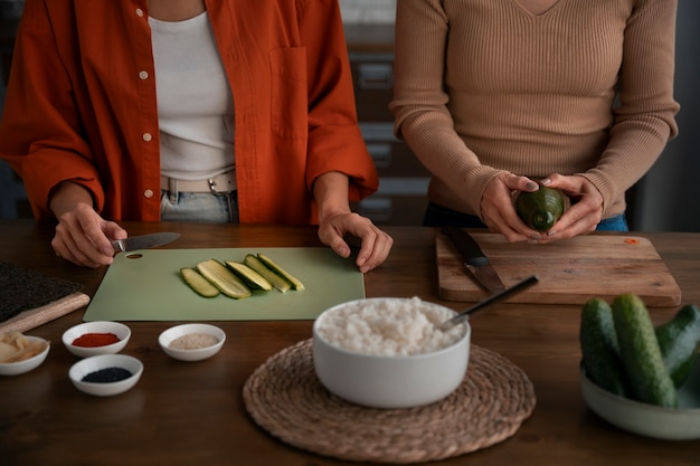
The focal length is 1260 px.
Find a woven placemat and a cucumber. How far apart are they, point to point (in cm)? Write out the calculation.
Woven placemat: at (388, 429), depth ~ 150.6 cm
Cucumber: at (642, 353), depth ~ 148.1 cm
Gap in the image plane ~ 31.1 cm
Depth gap = 150.6 - 148.1 = 2.5 cm
Total distance = sqrt(gap in the image plane**2 + depth gap**2) = sqrt(31.1**2 + 2.5**2) = 31.2 cm
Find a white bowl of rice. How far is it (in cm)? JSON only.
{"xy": [389, 352], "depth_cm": 151.5}
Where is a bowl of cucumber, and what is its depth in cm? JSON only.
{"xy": [649, 412], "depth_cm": 147.3}
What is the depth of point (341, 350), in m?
1.516
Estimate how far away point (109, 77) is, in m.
2.315
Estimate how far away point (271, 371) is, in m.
1.650
